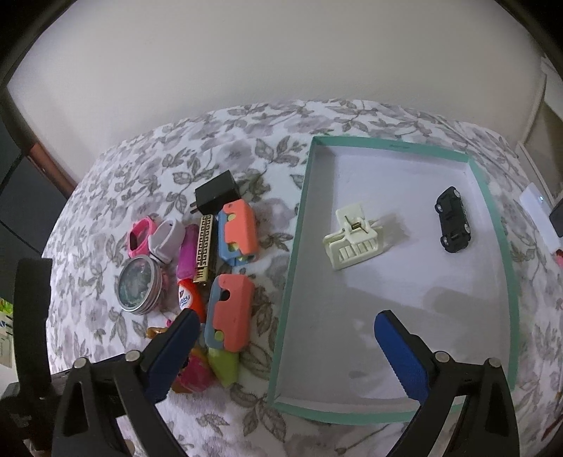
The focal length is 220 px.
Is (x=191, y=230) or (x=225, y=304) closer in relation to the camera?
(x=225, y=304)

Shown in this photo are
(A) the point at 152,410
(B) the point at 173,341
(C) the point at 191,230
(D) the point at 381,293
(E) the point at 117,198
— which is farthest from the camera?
(E) the point at 117,198

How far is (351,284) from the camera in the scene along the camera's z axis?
18.6 cm

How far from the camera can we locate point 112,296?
0.761 ft

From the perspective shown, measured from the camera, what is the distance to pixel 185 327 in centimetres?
9.1

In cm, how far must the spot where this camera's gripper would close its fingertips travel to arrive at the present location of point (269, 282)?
7.7

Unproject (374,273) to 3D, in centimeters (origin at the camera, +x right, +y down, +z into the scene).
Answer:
(8.1, 2.3, 18.6)

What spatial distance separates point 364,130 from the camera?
0.285 meters

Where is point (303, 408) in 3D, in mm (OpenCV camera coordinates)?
(14, 123, 132)

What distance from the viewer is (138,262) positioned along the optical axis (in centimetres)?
21.2

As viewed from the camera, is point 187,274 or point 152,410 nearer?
point 152,410

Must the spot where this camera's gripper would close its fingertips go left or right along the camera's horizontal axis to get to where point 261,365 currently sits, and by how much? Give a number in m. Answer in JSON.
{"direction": "left", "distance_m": 0.022}

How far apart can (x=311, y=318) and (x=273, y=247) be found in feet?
0.269

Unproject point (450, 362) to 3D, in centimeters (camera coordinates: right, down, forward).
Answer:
(6.4, 4.5, 5.7)

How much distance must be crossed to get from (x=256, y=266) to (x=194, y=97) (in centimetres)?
47.3

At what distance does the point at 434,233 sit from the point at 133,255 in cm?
36.4

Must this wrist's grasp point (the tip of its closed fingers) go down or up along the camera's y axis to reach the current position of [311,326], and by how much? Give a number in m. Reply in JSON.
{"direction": "down", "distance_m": 0.031}

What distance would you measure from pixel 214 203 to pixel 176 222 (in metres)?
0.050

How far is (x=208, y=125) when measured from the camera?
15.04 inches

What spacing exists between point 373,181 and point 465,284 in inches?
6.18

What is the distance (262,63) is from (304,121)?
0.178m

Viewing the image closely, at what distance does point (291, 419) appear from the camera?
0.462 feet

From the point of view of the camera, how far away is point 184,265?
0.201 m

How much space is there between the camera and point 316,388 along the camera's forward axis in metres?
0.150

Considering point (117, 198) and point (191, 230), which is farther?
point (117, 198)

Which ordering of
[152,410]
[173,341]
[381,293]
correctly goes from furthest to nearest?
1. [381,293]
2. [173,341]
3. [152,410]

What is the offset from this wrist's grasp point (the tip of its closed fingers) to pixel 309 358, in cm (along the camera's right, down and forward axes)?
(1.9, 5.6, 3.4)
